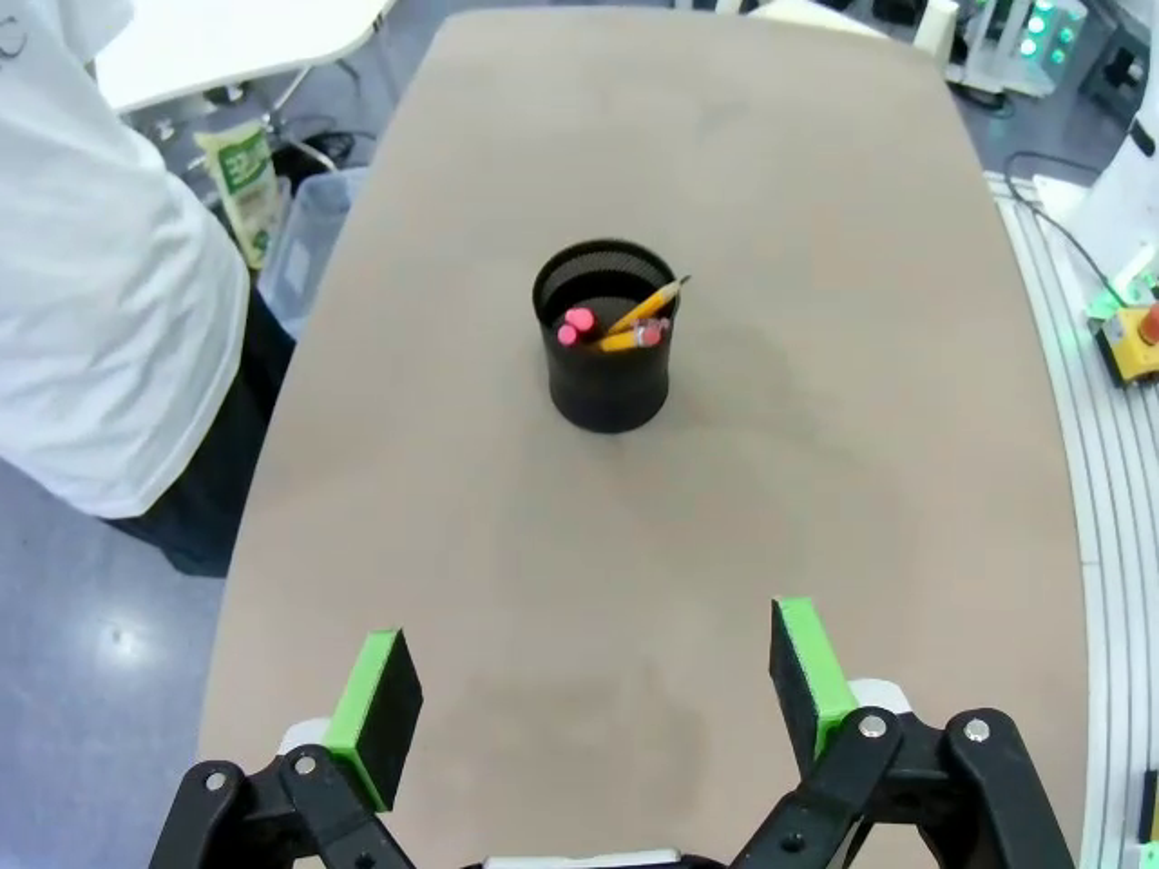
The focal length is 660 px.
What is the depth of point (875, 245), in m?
0.49
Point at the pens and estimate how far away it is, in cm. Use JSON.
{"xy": [625, 324], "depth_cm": 35.6}
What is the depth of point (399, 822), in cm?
34.0
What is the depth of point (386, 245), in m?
0.52
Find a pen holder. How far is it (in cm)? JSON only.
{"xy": [605, 370], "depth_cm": 36.2}
